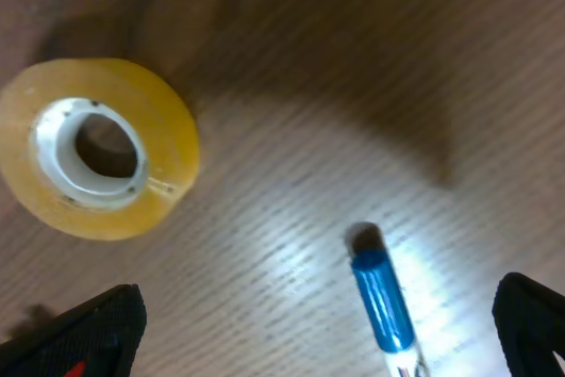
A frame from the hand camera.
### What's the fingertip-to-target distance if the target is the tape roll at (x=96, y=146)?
About 3.5 in

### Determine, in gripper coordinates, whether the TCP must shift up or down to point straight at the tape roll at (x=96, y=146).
Up

